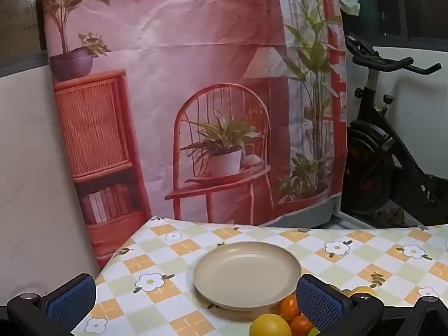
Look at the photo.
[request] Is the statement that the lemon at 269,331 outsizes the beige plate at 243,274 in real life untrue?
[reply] yes
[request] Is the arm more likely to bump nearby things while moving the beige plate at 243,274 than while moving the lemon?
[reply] yes
